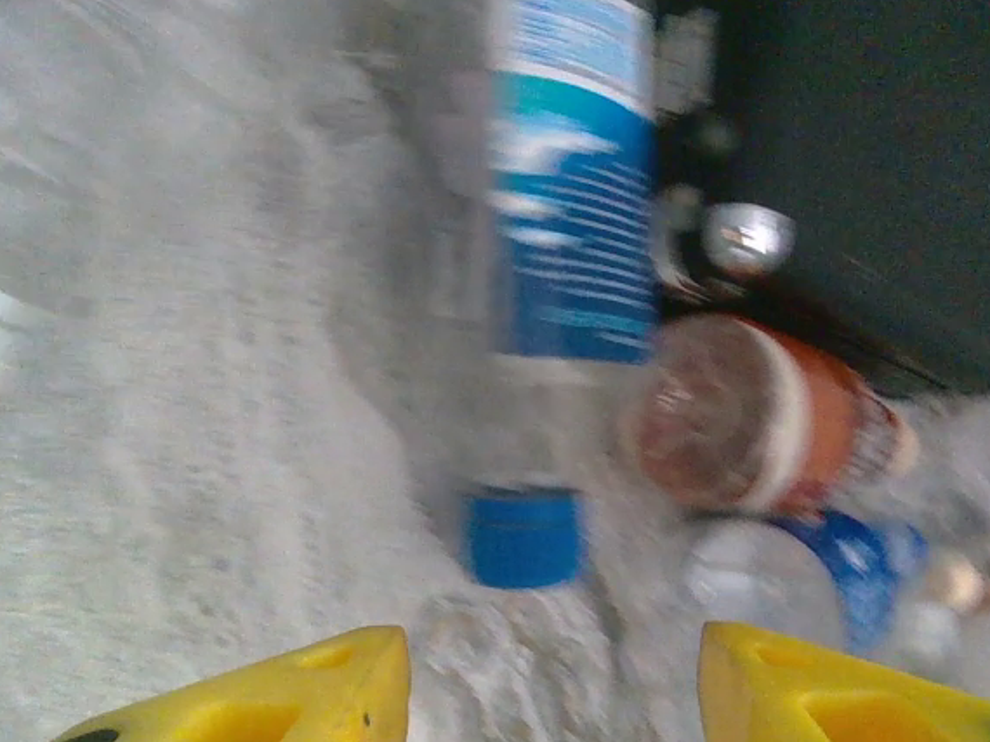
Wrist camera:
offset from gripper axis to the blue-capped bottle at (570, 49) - Right by 0.4 centimetres, up by 7.8 centimetres
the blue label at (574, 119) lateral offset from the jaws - Right by 0.5 centimetres
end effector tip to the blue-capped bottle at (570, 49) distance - 13.1 centimetres
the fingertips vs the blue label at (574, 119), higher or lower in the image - Lower
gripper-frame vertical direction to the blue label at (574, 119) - Up
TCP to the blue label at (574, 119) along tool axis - 9.7 centimetres
